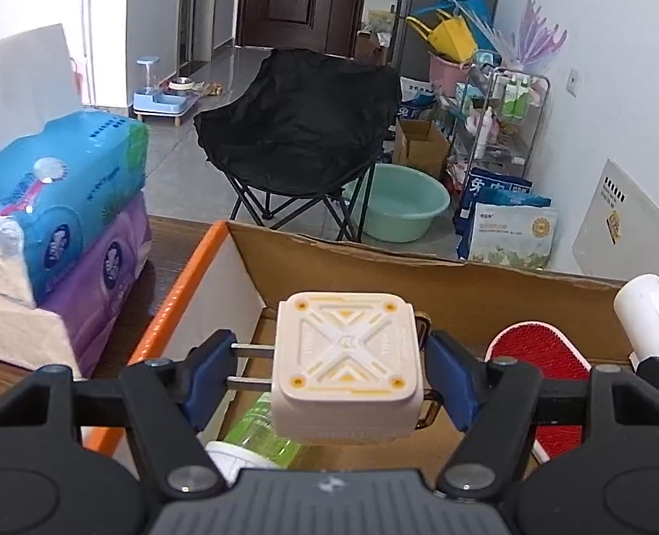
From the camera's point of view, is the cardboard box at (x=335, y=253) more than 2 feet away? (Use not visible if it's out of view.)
no
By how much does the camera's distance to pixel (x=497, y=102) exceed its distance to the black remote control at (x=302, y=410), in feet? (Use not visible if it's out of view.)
not visible
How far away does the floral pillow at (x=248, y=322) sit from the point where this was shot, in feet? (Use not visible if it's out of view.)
not visible
